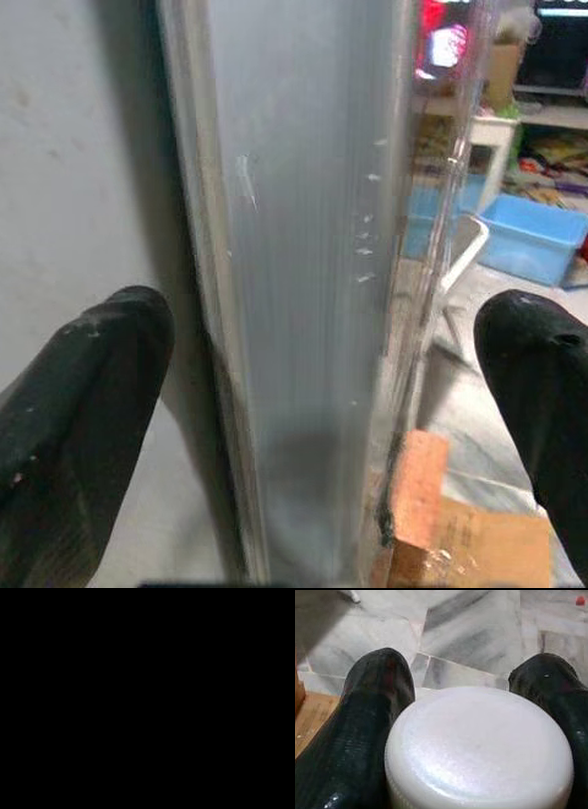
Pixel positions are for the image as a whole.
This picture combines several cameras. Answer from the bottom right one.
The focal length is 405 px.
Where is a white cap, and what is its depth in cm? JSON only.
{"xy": [479, 780], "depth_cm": 5.7}
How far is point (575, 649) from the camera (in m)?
1.263
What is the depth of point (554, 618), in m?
1.361
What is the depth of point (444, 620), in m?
1.307
